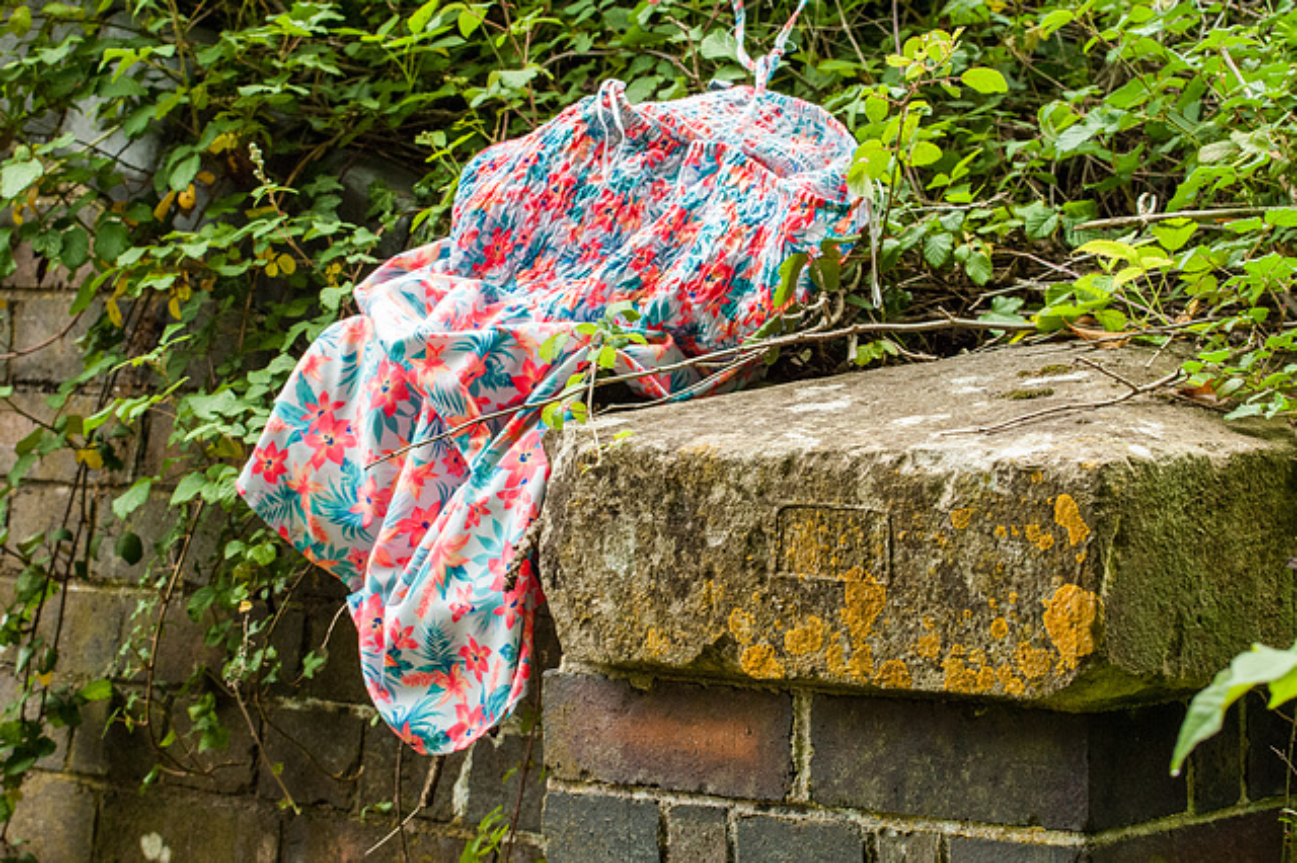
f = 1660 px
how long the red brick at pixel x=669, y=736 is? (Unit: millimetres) About 197 mm
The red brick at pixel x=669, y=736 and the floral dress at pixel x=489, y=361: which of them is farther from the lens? The floral dress
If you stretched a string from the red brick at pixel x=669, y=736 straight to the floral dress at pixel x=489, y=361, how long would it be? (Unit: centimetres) About 40.5 cm
